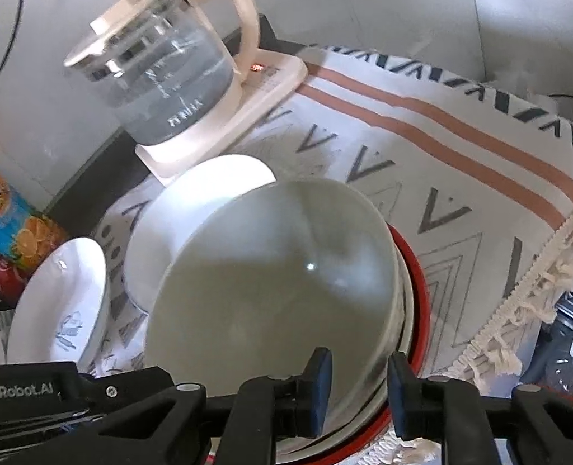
> Is the camera more than 1000 mm away from the spot at x=427, y=52?
Nope.
> distance camera the spot at x=137, y=181
518 mm.
> Tell me how far into the scene the spot at x=74, y=343 sits, measured from the camera.
413 mm.
